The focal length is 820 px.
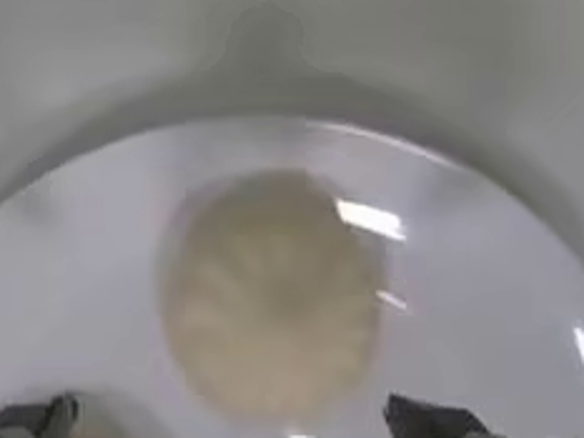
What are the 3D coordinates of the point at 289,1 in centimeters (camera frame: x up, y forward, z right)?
(8.5, 32.3, -0.2)

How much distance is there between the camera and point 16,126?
0.301 m

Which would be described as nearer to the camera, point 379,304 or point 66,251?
point 66,251

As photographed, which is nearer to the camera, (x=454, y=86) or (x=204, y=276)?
(x=204, y=276)

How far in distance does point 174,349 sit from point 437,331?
0.102 m

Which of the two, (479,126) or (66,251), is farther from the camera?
(479,126)

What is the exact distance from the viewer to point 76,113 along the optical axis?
1.002 ft

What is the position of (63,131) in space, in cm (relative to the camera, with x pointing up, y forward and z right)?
(3.3, 30.4, -8.7)

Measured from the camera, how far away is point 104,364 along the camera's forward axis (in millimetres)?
299

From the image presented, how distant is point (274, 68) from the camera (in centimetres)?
32.1

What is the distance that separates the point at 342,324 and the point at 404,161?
6.4 centimetres

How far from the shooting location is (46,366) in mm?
293

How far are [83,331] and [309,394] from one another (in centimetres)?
8.7

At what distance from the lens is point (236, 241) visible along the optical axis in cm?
30.1

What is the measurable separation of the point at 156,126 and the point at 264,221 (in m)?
0.056

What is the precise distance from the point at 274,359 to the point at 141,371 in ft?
0.163

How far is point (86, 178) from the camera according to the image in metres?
0.286

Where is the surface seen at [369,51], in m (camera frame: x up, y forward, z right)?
(0.066, 0.329, 0.029)

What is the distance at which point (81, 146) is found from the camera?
0.305 metres

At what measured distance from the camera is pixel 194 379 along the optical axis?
0.999 ft

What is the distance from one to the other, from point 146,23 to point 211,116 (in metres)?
0.044
